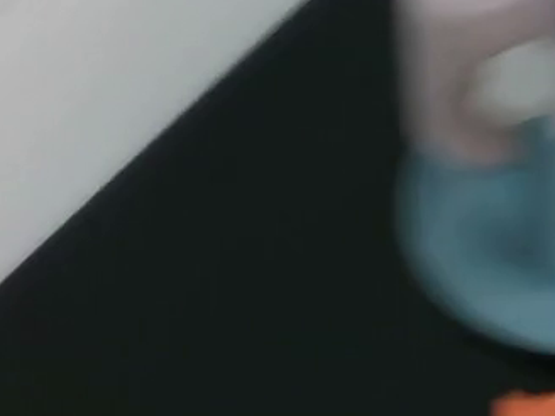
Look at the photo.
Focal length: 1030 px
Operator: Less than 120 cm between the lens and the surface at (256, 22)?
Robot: Yes
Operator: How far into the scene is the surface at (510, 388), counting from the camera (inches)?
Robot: It's about 18.8 in away.
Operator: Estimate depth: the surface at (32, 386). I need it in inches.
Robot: About 22.7 in from the camera.
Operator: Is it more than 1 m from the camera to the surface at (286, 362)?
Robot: No
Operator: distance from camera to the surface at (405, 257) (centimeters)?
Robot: Close to 53.8 cm.
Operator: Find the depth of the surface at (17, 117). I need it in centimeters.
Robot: Roughly 56.2 cm from the viewpoint.
